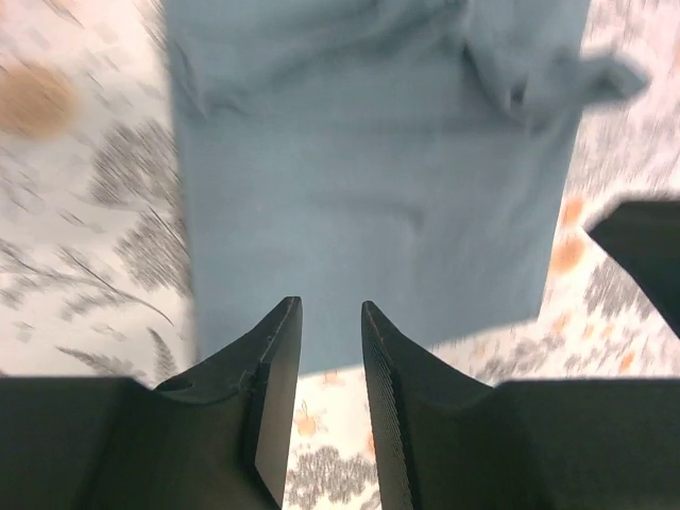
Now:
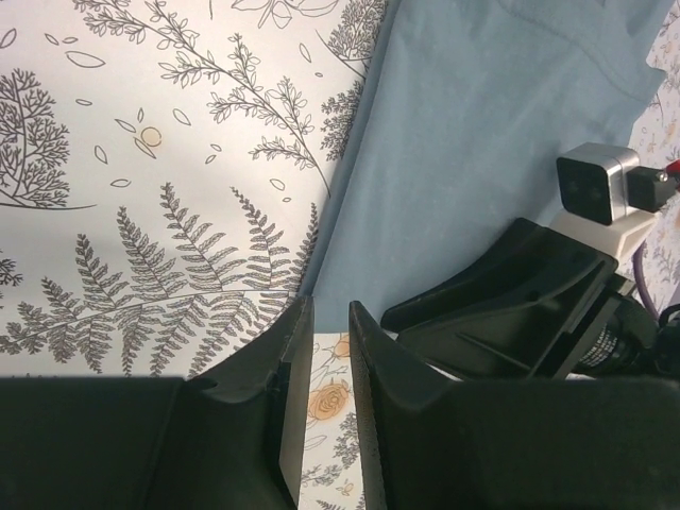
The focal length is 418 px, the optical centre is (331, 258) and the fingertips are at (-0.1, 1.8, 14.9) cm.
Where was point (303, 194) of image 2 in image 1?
[138, 329]
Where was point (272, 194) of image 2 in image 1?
[104, 339]
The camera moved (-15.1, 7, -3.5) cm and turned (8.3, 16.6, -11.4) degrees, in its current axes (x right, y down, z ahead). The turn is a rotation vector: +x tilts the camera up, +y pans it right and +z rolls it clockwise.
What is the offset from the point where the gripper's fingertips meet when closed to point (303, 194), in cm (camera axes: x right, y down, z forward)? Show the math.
In image 1: (138, 329)
Lens distortion: small
With the camera's turn undone = (138, 329) rotated by (-8.3, -16.6, 11.4) degrees = (-68, 352)
Shift in x = -68 − 303 = -371 px
Pixels from centre = -68 − 331 = -399 px
Depth = (focal length × move right − pixels from centre × move ahead) / shift = (418 × (-15.1) − (-399) × (-3.5)) / (-371) = (-6311.8 − 1396.5) / (-371) = -7708.3 / (-371) = 20.8 cm
Right of the camera = (x − centre x) × depth / focal length = (303 − 331) × 20.8 / 418 = -1.4 cm
Down from the camera = (y − centre y) × depth / focal length = (194 − 258) × 20.8 / 418 = -3.2 cm
Offset = (right, down, depth) − fingertips = (-1.4, -3.2, 20.8) − (-0.1, 1.8, 14.9) = (-1.3, -5.0, 5.9) cm
Between the fingers? no
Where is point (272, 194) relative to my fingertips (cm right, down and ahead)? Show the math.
In image 1: (104, 339)
Lens distortion: small
With the camera's turn undone = (104, 339) rotated by (-8.3, -16.6, 11.4) degrees = (-126, 358)
Shift in x = -126 − 272 = -398 px
Pixels from centre = -126 − 331 = -457 px
Depth = (focal length × move right − pixels from centre × move ahead) / shift = (418 × (-15.1) − (-457) × (-3.5)) / (-398) = (-6311.8 − 1599.5) / (-398) = -7911.3 / (-398) = 19.9 cm
Right of the camera = (x − centre x) × depth / focal length = (272 − 331) × 19.9 / 418 = -2.8 cm
Down from the camera = (y − centre y) × depth / focal length = (194 − 258) × 19.9 / 418 = -3.0 cm
Offset = (right, down, depth) − fingertips = (-2.8, -3.0, 19.9) − (-0.1, 1.8, 14.9) = (-2.7, -4.8, 5.0) cm
Between the fingers? no
